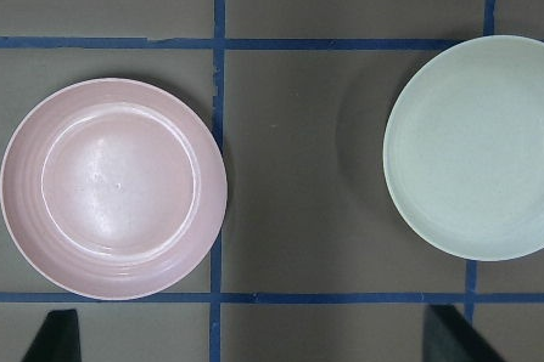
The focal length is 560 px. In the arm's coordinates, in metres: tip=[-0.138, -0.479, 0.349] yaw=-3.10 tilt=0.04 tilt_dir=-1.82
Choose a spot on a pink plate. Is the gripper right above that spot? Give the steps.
Pink plate: at (116, 185)
Spot straight below the gripper: (216, 153)
Gap right in the image ≈ -0.094 m
Gap up in the image ≈ -0.030 m
Image right, in the arm's axes = (cos(yaw), sin(yaw)) = (cos(-3.10), sin(-3.10)) = (-0.999, -0.042)
Image up, in the arm's axes = (-sin(yaw), cos(yaw)) = (0.042, -0.999)
Move = gap right * image right + gap up * image up = -0.094 * (-0.999, -0.042) + (-0.030) * (0.042, -0.999) = (0.093, 0.034) m
Target = tip + move = (-0.138, -0.479) + (0.093, 0.034) = (-0.045, -0.445) m
Length of the move = sqrt(0.093^2 + 0.034^2) = 0.099 m
Lined up (within 0.02 m)? 0.099 >= 0.02, so no
